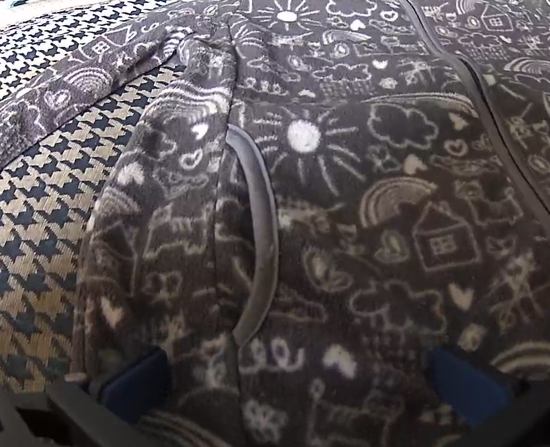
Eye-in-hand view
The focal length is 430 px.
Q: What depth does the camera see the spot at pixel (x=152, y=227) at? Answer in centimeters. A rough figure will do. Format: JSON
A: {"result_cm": 18}
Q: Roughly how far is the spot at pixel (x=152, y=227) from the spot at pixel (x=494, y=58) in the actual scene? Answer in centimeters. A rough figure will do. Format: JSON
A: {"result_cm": 30}
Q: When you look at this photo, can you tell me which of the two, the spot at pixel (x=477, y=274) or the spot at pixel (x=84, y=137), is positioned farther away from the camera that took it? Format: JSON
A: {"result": "spot at pixel (x=84, y=137)"}
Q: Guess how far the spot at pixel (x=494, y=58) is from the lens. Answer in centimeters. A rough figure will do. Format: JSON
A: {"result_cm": 30}
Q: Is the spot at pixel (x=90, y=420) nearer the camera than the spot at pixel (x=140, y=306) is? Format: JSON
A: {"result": true}
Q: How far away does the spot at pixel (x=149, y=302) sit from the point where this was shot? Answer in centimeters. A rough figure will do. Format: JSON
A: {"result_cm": 16}
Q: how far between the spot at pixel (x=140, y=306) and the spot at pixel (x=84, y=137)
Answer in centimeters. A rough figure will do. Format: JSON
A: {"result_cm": 16}
